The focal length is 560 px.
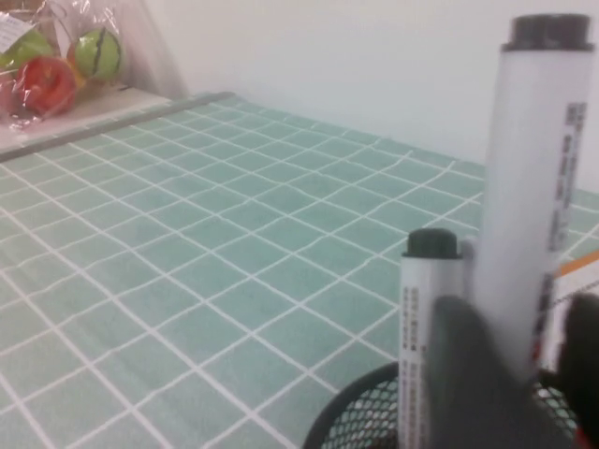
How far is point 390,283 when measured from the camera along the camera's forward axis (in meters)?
0.385

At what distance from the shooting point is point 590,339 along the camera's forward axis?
0.103 m

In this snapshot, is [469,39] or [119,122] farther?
[119,122]

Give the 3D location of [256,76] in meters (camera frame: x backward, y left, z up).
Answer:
(-0.720, 0.044, 0.197)

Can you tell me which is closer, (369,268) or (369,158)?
(369,268)

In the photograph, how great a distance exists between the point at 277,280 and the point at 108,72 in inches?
22.01

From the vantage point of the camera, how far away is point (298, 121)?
716mm

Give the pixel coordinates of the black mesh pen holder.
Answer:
[365,412]

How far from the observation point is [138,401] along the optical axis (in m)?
0.309

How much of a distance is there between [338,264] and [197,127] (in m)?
0.383

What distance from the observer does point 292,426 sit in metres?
0.284

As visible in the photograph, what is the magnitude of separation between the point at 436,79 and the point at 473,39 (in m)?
0.051

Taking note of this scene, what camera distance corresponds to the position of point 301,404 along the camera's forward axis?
0.974ft

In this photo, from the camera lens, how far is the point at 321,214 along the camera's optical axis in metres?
0.486

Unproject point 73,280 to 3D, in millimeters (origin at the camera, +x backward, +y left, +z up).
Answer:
(-425, 163, -37)

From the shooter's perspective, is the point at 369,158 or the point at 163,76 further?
the point at 163,76

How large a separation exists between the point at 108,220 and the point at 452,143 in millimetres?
335

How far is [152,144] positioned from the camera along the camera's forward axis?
2.236 ft
